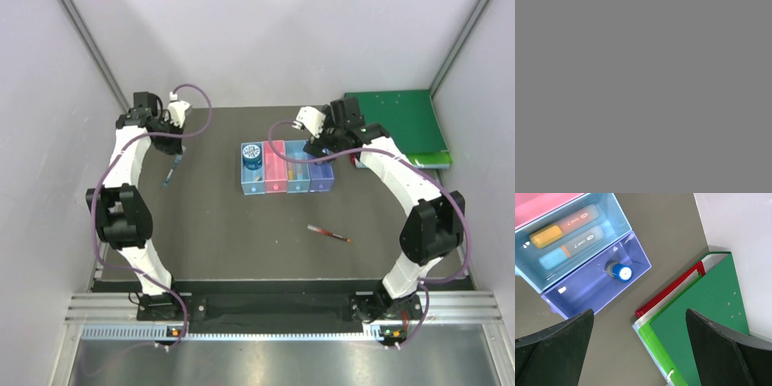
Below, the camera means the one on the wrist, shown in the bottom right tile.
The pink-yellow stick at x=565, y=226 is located 20.6 cm from the end effector's fingertips.
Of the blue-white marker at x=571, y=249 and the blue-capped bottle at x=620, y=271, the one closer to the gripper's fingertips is the blue-capped bottle.
